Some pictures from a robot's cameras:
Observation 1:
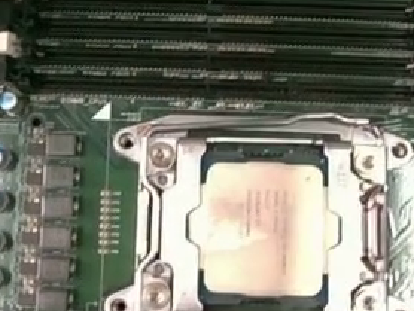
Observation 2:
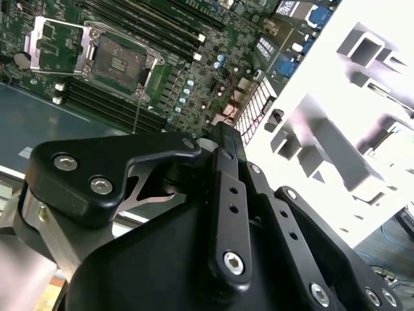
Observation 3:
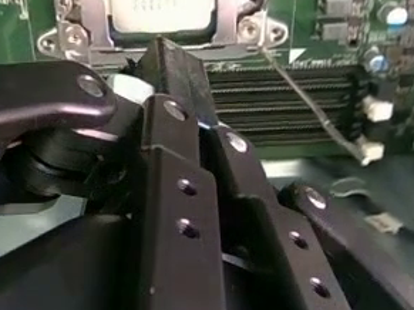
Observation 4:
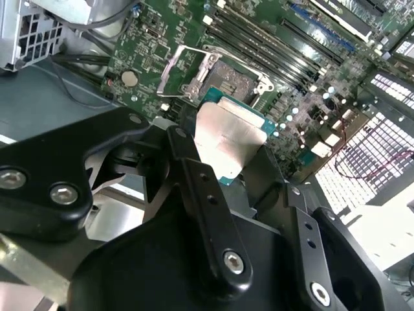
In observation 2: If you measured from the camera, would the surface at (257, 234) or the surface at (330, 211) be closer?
The surface at (257, 234)

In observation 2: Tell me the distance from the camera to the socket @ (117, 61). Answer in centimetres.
32.4 cm

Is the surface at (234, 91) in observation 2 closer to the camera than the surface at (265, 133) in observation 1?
Nope

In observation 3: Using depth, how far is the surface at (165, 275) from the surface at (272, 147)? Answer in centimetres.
19.6 cm

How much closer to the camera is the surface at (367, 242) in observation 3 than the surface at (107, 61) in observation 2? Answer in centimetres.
20.5 cm

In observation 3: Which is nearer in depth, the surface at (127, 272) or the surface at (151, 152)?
The surface at (127, 272)

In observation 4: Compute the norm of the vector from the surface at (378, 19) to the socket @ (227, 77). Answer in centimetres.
17.7 cm

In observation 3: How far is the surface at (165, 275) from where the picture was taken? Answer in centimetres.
7.2 cm

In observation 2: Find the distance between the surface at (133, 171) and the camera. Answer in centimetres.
8.9 cm

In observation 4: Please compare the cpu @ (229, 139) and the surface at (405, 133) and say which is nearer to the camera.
The cpu @ (229, 139)

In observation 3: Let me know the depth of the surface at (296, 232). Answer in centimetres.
9.9 cm

